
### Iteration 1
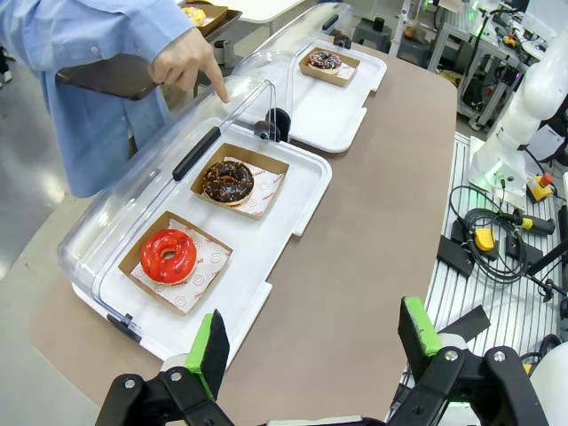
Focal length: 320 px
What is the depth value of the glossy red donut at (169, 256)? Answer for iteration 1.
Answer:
approx. 0.500 m

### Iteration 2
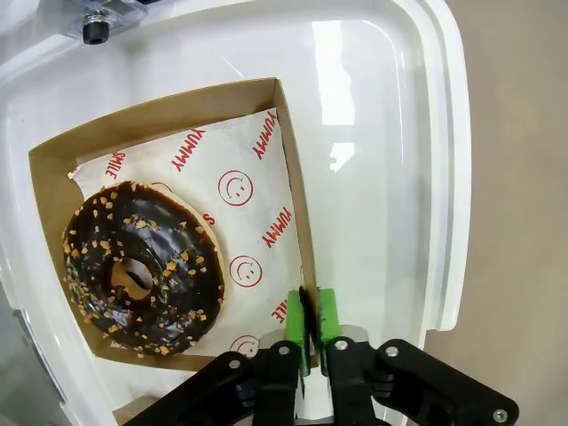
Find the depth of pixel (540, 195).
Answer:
approx. 0.147 m
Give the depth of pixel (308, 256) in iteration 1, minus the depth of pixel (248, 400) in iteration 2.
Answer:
0.441 m
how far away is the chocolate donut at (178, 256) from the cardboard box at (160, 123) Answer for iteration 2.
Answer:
approx. 0.064 m
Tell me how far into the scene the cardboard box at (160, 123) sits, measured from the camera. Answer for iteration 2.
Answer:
approx. 0.143 m
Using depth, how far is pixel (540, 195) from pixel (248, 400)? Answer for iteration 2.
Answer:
approx. 0.187 m
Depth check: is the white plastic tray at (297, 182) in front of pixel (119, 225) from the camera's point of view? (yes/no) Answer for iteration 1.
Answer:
no
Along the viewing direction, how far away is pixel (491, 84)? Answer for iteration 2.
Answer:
approx. 0.136 m
